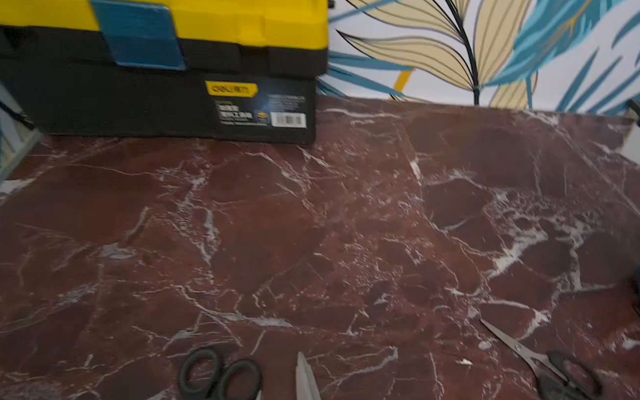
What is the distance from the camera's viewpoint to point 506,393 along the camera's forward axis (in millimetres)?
252

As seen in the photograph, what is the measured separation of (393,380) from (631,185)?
1.521 feet

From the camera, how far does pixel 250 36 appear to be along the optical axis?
1.177 ft

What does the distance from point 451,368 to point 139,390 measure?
251mm

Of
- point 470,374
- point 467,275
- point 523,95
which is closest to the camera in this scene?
point 470,374

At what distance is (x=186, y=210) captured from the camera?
1.292ft

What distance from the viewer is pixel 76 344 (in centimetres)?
30.1

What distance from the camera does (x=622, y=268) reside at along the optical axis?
12.95 inches

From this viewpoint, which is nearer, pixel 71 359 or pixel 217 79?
pixel 71 359

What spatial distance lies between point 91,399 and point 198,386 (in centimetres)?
7.4

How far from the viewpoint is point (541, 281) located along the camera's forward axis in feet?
1.057

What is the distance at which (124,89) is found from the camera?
1.374 feet

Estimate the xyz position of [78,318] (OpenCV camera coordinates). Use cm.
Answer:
(-19.8, 9.5, 31.6)

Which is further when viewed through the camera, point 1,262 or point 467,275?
point 1,262

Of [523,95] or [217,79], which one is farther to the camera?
[523,95]

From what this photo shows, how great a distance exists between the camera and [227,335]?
30.0 centimetres

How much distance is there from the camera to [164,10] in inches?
13.69

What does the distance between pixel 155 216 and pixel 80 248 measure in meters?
0.067

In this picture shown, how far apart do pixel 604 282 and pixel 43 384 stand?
52.8 centimetres

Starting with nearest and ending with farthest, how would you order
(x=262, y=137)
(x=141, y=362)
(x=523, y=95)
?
(x=141, y=362)
(x=262, y=137)
(x=523, y=95)

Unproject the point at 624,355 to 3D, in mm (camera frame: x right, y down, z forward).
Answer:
(297, 142, 265)

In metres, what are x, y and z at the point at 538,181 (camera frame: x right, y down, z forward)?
(0.313, -0.026, 0.426)

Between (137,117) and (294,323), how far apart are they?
1.010 feet
